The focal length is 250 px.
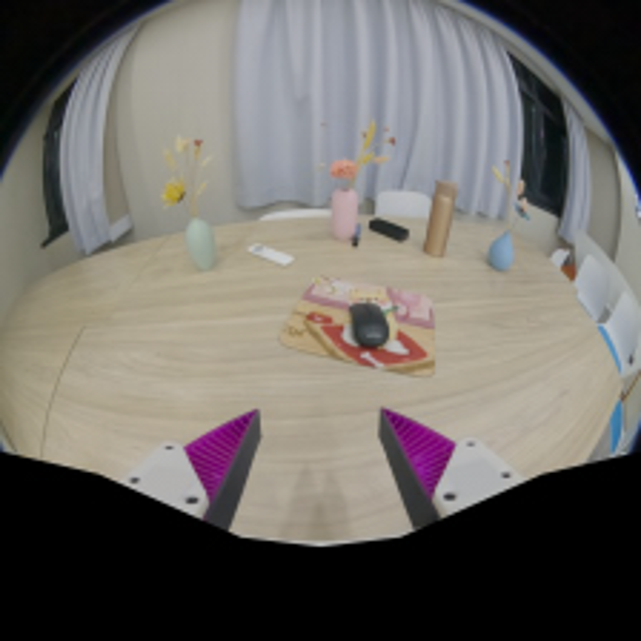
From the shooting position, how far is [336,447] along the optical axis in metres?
0.278

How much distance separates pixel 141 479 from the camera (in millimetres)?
61

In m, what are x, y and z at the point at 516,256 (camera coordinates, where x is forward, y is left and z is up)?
(0.721, -0.758, 0.246)

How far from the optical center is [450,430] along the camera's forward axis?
0.934 feet

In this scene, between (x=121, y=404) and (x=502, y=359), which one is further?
(x=502, y=359)

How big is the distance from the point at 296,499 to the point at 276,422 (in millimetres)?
107

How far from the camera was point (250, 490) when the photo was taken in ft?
0.758

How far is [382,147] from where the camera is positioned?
0.973 m

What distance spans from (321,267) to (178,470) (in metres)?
0.535

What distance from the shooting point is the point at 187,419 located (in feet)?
0.962

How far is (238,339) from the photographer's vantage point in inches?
16.09

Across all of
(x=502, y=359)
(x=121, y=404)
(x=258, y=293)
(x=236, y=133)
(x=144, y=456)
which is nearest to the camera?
(x=144, y=456)

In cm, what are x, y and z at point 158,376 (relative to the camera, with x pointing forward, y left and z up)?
(34.1, 26.6, -9.3)

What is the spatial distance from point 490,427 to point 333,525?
257mm

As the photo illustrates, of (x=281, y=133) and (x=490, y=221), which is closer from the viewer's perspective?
(x=281, y=133)

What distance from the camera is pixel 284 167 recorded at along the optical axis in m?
1.015

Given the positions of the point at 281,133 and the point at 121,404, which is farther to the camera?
the point at 281,133

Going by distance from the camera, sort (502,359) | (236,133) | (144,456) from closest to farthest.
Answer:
(144,456) → (502,359) → (236,133)

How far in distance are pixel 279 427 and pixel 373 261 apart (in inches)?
17.73

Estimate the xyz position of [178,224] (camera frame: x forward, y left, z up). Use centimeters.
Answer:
(113.2, 77.3, 51.7)

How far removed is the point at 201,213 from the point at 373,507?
1376 mm

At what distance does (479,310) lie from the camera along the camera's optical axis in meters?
0.473

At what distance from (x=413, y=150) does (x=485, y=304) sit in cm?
97.7
